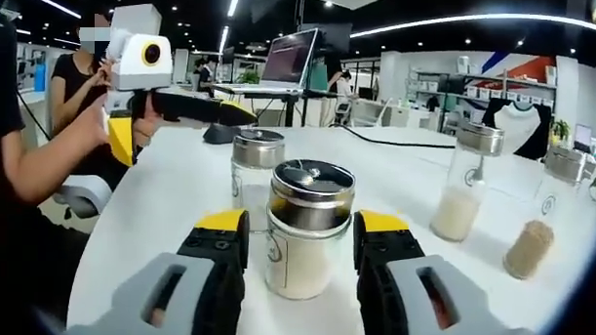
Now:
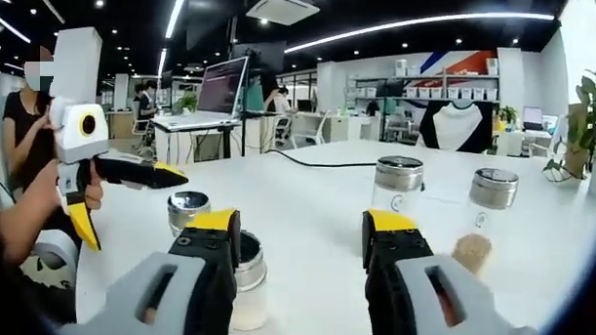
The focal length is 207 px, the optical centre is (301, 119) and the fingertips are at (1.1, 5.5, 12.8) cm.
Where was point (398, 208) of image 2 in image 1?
[471, 183]
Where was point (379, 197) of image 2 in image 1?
[458, 165]
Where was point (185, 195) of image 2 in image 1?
[256, 131]
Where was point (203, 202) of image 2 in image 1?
[277, 138]
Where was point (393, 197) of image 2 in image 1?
[468, 170]
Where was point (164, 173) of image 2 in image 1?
[231, 110]
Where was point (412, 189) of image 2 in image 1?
[493, 154]
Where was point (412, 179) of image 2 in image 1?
[494, 142]
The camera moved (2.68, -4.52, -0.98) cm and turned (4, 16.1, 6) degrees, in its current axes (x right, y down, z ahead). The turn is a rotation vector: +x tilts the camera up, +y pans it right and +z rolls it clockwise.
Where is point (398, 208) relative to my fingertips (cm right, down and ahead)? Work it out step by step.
In image 1: (471, 183)
Lens distortion: too large to triangulate
Estimated depth ≈ 18.0 cm
Right of the camera ≈ 9.9 cm
Down from the camera ≈ 9.1 cm
Offset = (right, down, depth) - fingertips = (9.9, 9.1, 18.0) - (1.1, 5.5, 12.8) = (8.8, 3.6, 5.2) cm
Would the fingertips close on that exact spot? no
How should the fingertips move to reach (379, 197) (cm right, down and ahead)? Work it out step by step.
In image 1: (458, 165)
Lens distortion: too large to triangulate
Estimated depth ≈ 19.5 cm
Right of the camera ≈ 8.3 cm
Down from the camera ≈ 8.2 cm
Offset = (right, down, depth) - fingertips = (8.3, 8.2, 19.5) - (1.1, 5.5, 12.8) = (7.2, 2.7, 6.7) cm
Would the fingertips close on that exact spot? no
